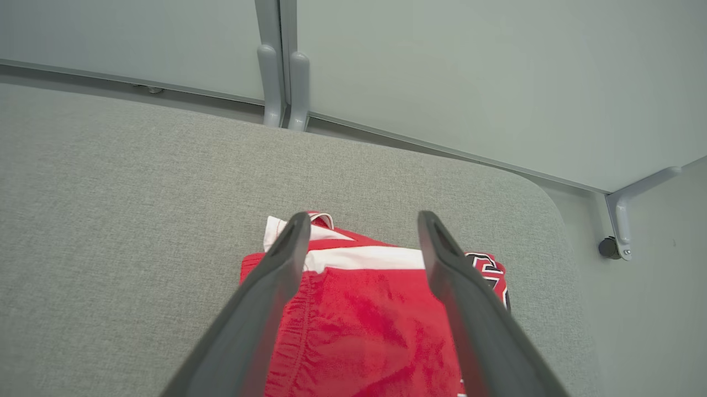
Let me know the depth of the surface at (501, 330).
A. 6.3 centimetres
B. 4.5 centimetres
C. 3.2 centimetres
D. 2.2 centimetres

A.

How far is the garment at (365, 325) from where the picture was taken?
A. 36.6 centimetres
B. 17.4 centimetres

B.

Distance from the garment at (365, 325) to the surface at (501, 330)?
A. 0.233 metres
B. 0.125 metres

B.

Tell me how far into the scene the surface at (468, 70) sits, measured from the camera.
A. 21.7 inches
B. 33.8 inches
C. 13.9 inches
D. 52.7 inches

A.

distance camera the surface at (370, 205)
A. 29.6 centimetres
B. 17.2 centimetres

A.

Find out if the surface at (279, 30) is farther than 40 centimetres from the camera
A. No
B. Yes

B.

